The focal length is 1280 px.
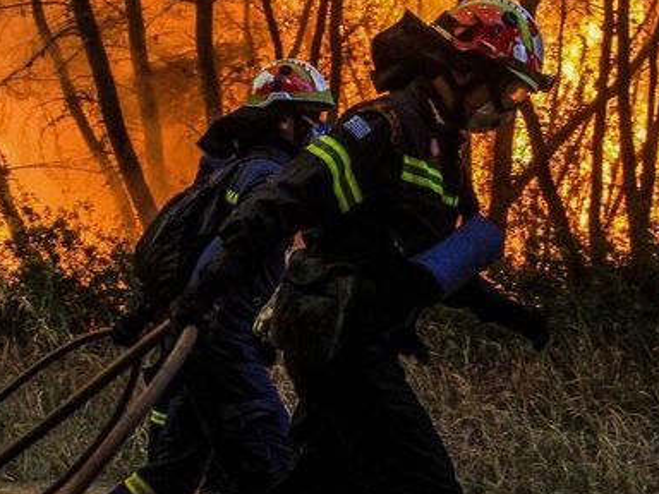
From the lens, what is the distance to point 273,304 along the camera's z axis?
3.73 m

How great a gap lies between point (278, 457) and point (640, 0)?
9321 millimetres

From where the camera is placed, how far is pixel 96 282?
9820 millimetres

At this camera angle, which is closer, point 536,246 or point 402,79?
point 402,79

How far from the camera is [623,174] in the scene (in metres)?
11.4

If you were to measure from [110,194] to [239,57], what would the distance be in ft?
7.24

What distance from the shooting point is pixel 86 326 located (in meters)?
9.66

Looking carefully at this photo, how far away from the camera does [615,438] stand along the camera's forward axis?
23.9ft

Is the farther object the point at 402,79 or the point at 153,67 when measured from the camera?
the point at 153,67

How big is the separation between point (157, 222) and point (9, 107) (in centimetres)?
1068

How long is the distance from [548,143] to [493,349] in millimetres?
3179

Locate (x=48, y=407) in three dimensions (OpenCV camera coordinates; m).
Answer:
(-1.79, 1.02, 8.10)

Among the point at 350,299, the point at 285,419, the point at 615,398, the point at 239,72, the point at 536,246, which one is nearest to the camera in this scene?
the point at 350,299

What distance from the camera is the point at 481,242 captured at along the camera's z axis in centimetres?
364

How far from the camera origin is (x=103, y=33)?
14367 millimetres

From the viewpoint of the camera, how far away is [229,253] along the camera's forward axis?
358 centimetres

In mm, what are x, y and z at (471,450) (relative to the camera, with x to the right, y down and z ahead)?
(773, 1114, 7154)

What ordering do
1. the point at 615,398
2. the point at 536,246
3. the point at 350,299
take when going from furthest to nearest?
the point at 536,246 > the point at 615,398 > the point at 350,299

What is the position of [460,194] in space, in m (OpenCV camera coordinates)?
(0.39, -0.16, 3.88)

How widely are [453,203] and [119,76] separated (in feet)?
38.6

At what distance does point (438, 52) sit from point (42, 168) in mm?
11881

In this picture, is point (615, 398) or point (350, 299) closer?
point (350, 299)

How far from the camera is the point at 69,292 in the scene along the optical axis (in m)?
9.78
